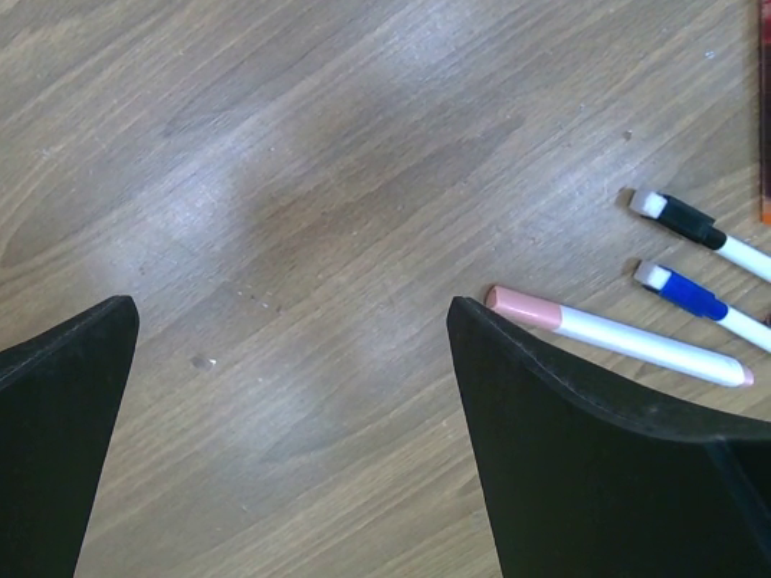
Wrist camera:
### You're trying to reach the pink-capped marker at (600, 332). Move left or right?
right

